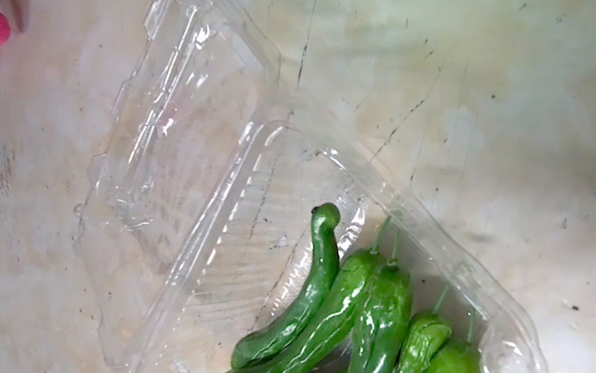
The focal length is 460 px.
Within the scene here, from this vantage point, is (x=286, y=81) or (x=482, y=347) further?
(x=286, y=81)

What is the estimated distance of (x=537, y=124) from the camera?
0.169 metres

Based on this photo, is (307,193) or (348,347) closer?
(348,347)

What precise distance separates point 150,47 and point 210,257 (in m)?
0.127

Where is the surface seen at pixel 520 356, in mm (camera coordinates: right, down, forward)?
(89, 63, 167)

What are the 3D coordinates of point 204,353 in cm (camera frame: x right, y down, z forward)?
(-5.6, 9.6, 28.6)

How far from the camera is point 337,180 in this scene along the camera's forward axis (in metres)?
0.226

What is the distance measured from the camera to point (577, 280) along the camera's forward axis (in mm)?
156

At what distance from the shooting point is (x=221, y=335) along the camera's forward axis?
10.89 inches

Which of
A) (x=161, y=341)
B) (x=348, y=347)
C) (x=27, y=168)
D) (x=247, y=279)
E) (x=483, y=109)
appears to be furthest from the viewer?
(x=27, y=168)

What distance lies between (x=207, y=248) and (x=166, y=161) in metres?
0.060

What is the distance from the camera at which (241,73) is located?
26.9 cm

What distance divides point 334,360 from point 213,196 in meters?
0.118

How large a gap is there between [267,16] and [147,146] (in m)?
0.116

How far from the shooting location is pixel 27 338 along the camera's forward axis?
435 mm

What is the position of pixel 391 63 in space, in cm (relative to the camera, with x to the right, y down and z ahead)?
(4.3, -4.9, 21.0)

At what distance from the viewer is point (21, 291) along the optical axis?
1.432 ft

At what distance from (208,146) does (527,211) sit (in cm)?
18.2

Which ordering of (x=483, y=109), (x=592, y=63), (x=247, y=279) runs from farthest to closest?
(x=247, y=279), (x=483, y=109), (x=592, y=63)

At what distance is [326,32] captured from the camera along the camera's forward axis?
0.763 ft

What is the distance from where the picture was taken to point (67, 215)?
386 mm

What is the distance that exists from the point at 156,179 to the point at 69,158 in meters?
0.103
